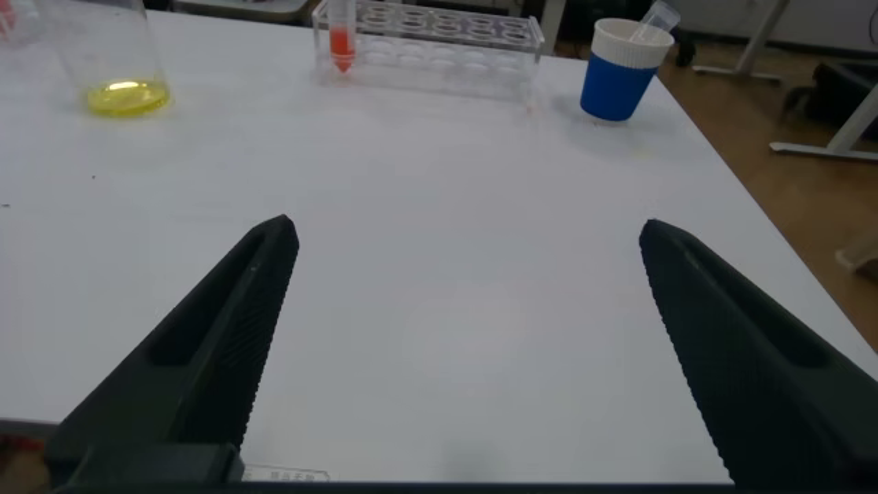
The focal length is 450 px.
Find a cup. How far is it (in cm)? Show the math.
Position in the image: (626, 59)
Edges: (589, 64), (652, 77)
Size in pixels = √((652 - 589)² + (77 - 64)²) = 64 px
Physical size ≈ 6.3 cm
Distance = focal length · physical size / size in pixels = 450 · 6.3 / 64 = 44.3 cm
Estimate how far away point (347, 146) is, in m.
0.414
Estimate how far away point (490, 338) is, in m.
0.276
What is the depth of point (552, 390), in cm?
25.4
